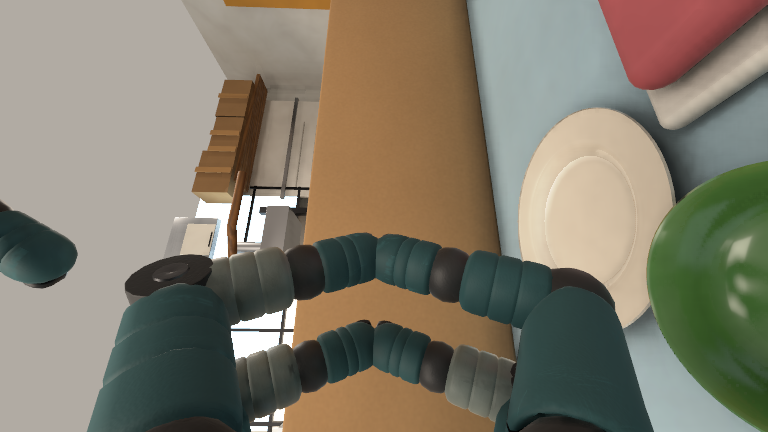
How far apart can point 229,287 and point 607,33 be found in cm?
31.0

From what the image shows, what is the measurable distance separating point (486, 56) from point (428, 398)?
1.694 feet

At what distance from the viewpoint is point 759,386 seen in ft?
0.384

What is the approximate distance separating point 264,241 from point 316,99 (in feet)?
8.120

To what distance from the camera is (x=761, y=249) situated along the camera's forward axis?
128 mm

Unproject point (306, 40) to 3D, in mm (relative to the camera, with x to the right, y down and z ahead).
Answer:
(-889, -2013, 3403)

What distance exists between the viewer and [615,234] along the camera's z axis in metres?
0.214

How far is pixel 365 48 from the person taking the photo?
551mm

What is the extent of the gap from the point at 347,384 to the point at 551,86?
399mm

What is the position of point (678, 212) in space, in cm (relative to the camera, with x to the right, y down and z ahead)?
(13.5, -0.2, 13.6)

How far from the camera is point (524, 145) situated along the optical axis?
36.1 cm

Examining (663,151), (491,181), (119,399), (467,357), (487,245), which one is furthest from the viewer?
(491,181)

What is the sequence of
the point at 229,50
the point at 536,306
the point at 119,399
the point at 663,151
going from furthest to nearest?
the point at 229,50
the point at 663,151
the point at 536,306
the point at 119,399

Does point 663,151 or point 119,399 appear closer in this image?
point 119,399

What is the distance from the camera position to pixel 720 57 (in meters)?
0.142

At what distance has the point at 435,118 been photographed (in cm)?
49.7

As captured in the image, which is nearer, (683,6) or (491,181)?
(683,6)

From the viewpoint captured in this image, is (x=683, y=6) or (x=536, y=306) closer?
(x=536, y=306)

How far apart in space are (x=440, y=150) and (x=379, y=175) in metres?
0.108

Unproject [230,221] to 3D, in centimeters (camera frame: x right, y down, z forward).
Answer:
(-101.7, 3.6, 196.6)

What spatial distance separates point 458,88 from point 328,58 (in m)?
0.241

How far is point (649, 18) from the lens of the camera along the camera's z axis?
0.153 meters

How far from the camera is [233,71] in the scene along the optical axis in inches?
150.35
